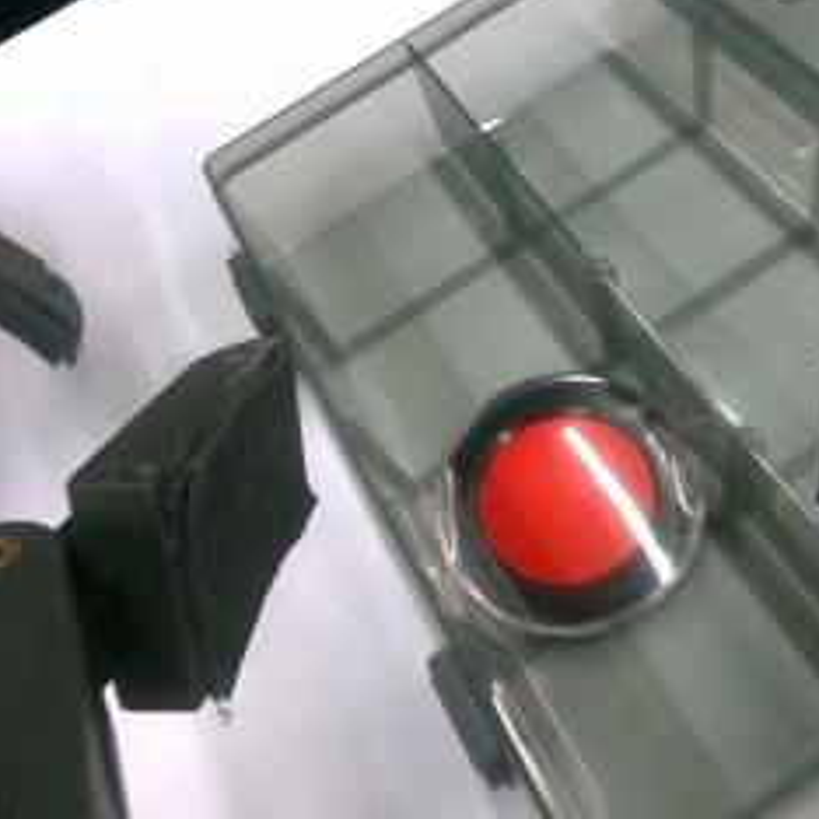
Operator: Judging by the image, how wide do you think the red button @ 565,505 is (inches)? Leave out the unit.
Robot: 1.5
